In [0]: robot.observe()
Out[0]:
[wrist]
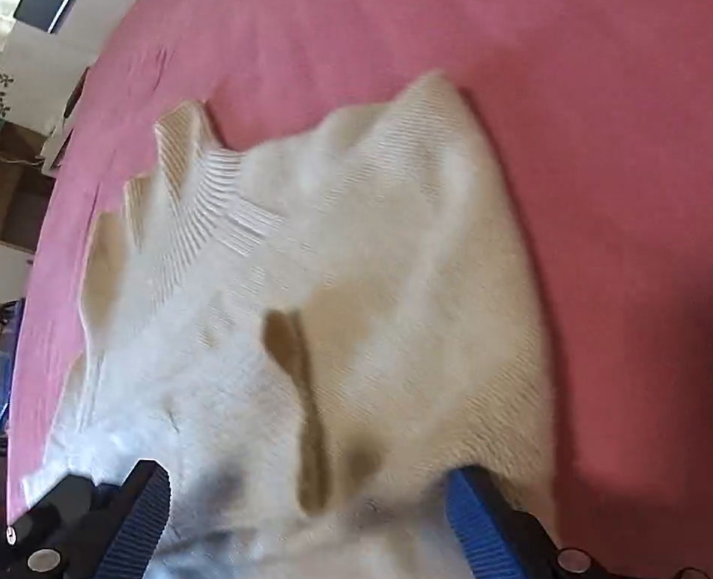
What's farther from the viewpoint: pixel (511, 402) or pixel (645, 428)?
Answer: pixel (511, 402)
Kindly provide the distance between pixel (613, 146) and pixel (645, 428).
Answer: about 9.3 cm
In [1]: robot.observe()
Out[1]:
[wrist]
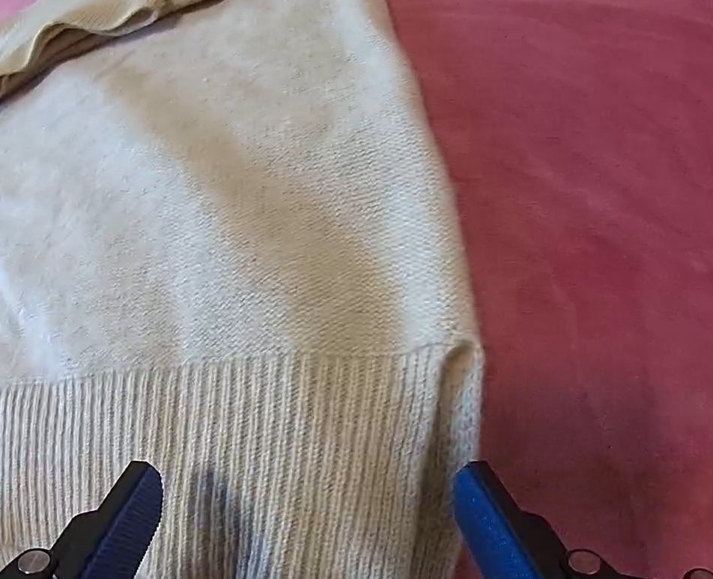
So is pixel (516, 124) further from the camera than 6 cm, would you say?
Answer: yep
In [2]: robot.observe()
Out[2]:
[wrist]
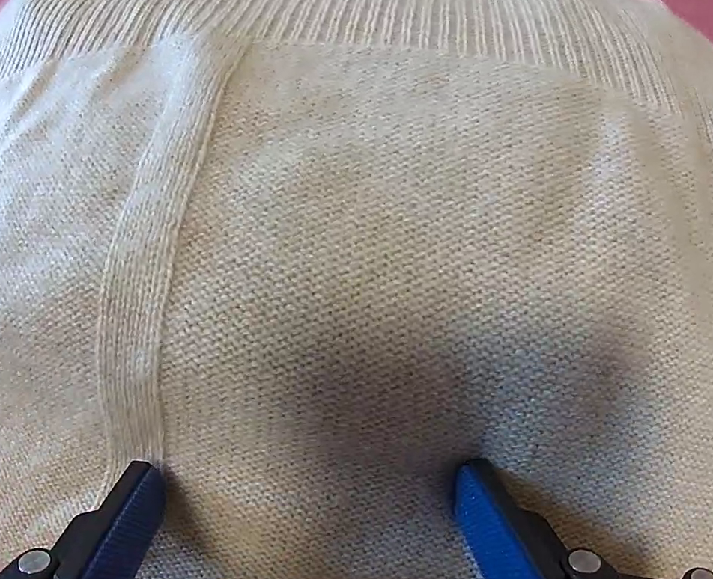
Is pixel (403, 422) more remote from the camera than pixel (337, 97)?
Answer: nope
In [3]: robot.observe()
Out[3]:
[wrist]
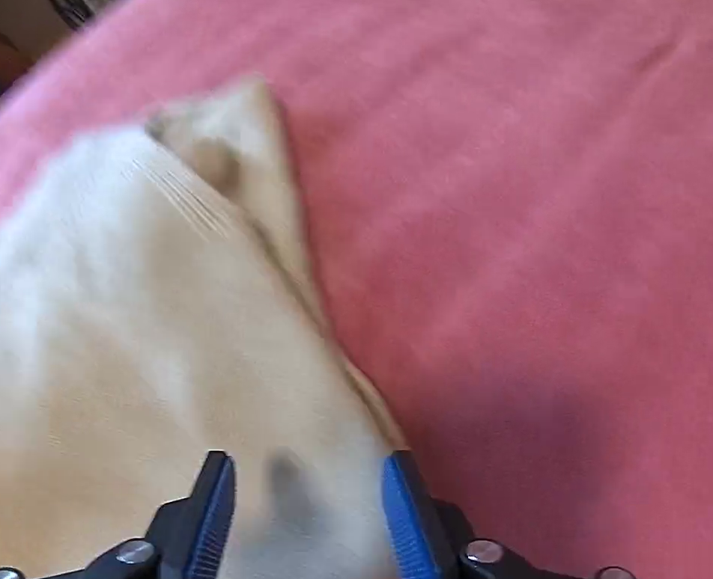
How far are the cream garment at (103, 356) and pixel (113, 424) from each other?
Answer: about 2.5 cm
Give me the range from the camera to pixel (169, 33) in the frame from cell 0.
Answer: about 60.8 cm
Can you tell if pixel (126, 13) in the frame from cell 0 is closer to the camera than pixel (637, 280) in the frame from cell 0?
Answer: nope
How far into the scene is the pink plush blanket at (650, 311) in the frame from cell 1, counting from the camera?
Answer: about 11.0 cm
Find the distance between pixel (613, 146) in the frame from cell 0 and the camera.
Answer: about 13.9 cm
